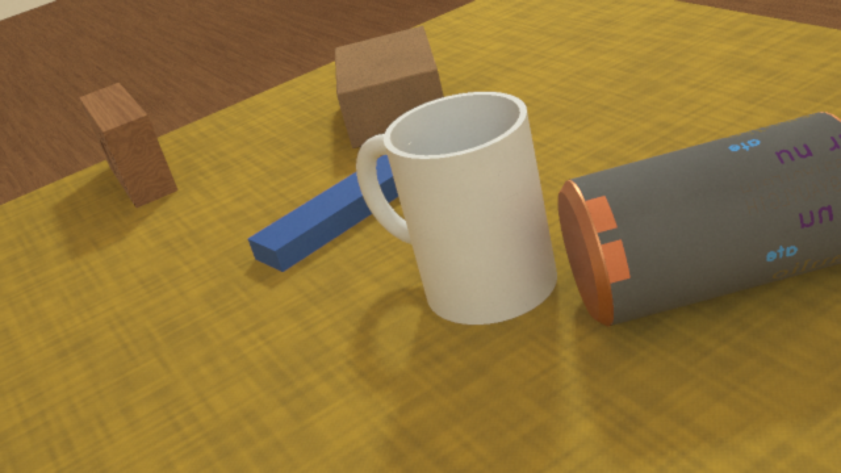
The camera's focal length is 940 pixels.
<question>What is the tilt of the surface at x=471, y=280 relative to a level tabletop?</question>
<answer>90 degrees</answer>
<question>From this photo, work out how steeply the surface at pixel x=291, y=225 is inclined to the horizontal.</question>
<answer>0 degrees</answer>
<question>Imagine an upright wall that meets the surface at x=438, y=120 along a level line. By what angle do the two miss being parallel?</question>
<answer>0 degrees</answer>
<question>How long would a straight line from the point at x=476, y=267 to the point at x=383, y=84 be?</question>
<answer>235 millimeters</answer>
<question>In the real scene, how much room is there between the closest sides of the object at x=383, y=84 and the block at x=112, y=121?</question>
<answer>125 millimeters</answer>
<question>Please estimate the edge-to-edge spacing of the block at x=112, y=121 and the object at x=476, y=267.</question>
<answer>210 millimeters</answer>
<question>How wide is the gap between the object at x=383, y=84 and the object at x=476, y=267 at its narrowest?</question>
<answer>153 millimeters</answer>
